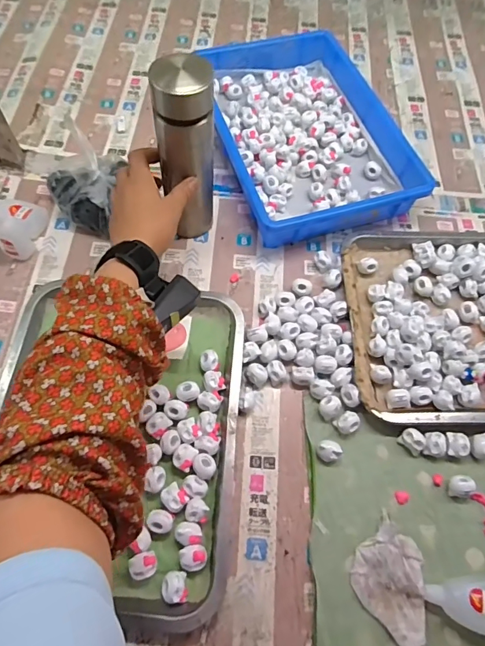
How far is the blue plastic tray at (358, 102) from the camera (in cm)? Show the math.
Edge pixels: (276, 37), (356, 228)
True span ≈ 30.9 cm
Span in pixels = √((356 - 276)² + (228 - 37)²) = 207 px
Focal length ≈ 440 px
Distance = focal length · true span / span in pixels = 440 · 30.9 / 207 = 65.7 cm
